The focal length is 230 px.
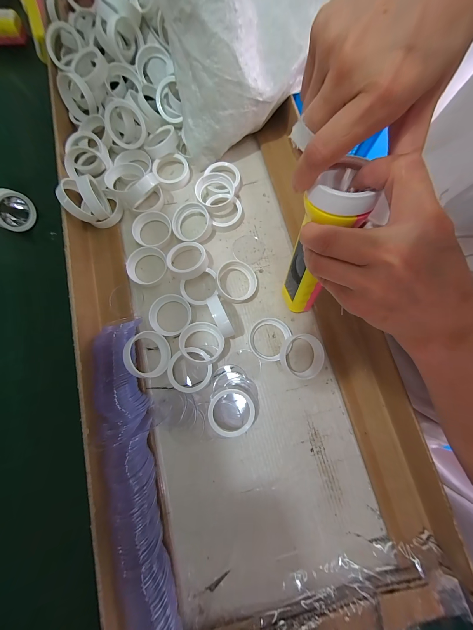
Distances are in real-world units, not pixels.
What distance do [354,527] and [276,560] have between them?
9.2 centimetres

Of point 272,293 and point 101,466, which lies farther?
point 272,293

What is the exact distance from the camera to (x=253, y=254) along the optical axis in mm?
320

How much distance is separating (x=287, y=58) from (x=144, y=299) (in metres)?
0.350

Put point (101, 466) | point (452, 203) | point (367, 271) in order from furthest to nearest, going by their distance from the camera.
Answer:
point (101, 466) → point (452, 203) → point (367, 271)

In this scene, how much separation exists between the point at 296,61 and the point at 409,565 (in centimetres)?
57.8

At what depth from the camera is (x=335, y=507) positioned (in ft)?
0.827

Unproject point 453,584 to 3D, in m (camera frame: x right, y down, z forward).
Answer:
(0.224, 0.278, 0.235)

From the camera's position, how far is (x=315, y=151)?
133 millimetres

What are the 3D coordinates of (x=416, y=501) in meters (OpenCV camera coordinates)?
(0.199, 0.208, 0.253)

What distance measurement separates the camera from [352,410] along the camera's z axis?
0.900ft

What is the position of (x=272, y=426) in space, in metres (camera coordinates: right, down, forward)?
(0.043, 0.134, 0.273)

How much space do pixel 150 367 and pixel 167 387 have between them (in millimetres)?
35

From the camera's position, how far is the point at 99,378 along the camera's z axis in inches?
9.55

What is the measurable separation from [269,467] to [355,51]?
33.7cm

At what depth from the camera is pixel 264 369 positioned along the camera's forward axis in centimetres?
29.1

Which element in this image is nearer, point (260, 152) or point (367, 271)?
point (367, 271)

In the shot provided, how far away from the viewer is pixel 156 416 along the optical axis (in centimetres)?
27.4

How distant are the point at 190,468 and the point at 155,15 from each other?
62.6 cm

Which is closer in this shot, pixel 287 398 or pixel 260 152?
pixel 287 398

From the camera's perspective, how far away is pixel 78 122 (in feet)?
1.153

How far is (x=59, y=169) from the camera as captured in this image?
310mm

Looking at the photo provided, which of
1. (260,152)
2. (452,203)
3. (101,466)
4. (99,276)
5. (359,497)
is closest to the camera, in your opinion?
(452,203)
